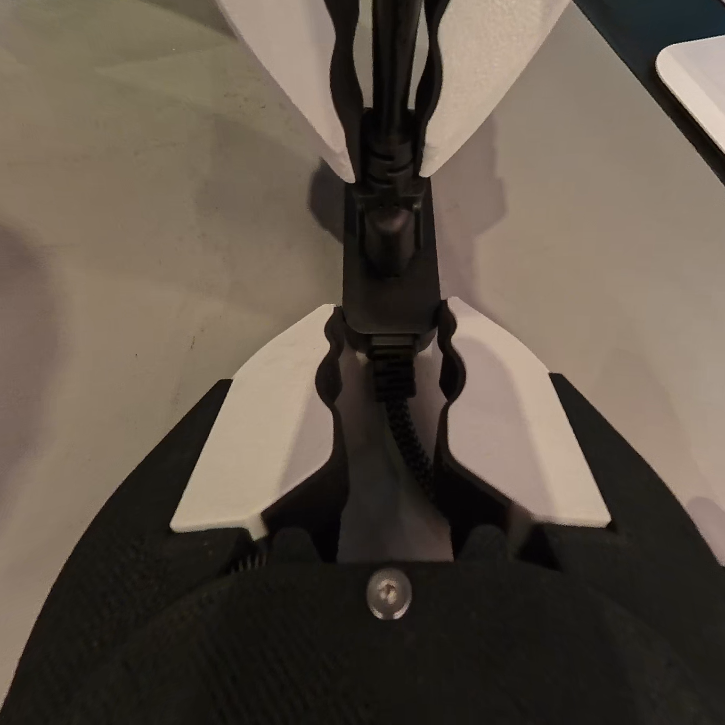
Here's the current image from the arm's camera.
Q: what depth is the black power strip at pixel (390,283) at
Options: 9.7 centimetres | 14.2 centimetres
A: 14.2 centimetres
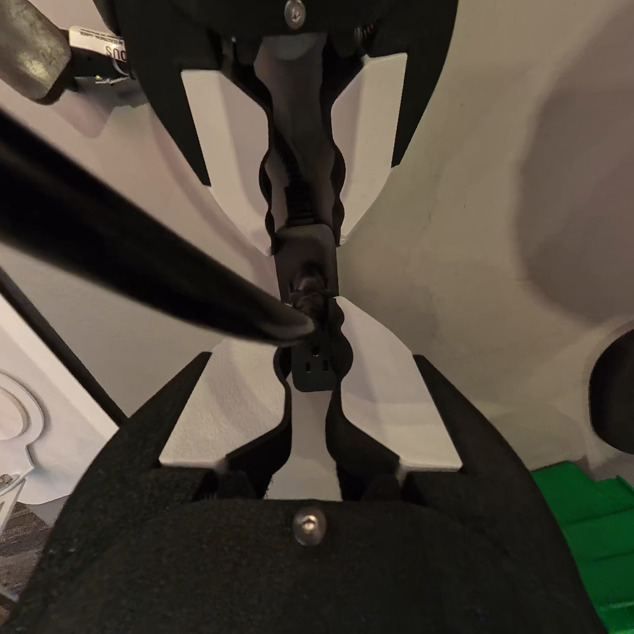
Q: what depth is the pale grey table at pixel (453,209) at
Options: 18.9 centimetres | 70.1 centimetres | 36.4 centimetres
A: 18.9 centimetres
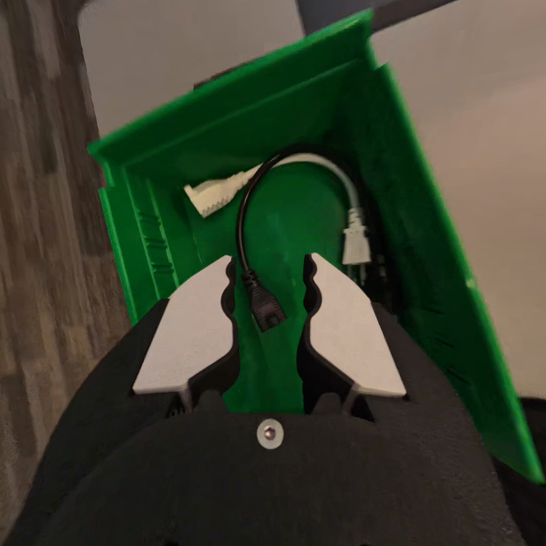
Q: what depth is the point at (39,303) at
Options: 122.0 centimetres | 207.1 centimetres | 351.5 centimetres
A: 122.0 centimetres
